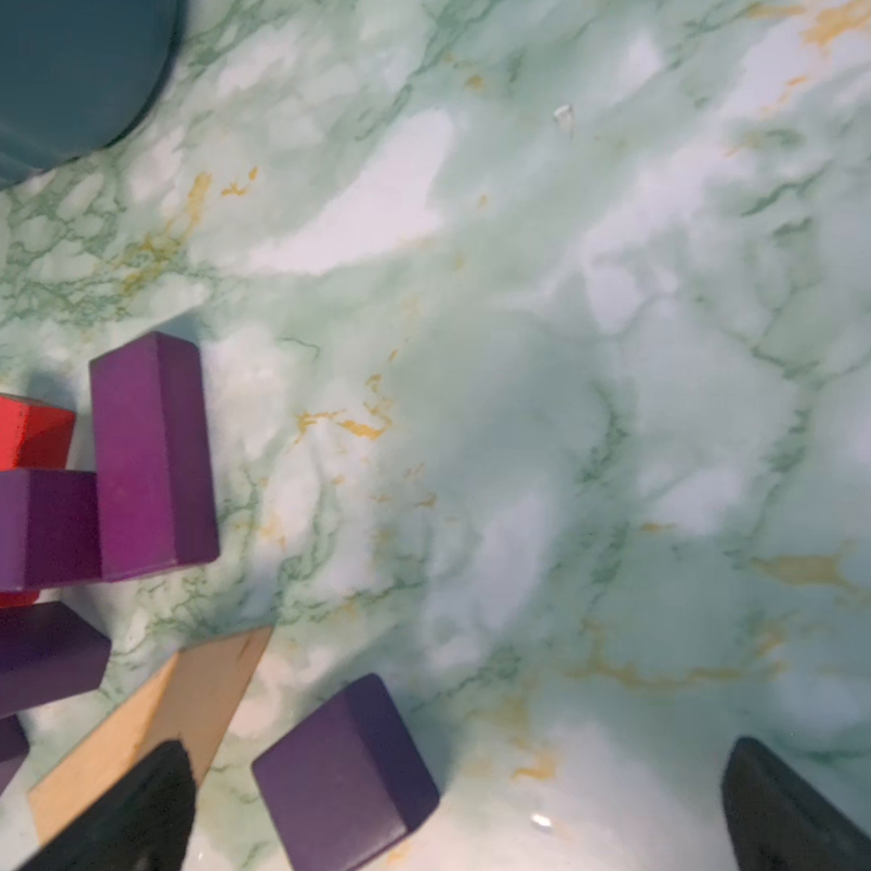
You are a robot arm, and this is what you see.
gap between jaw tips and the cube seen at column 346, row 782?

The gap between the jaw tips and the cube seen at column 346, row 782 is about 1.1 inches.

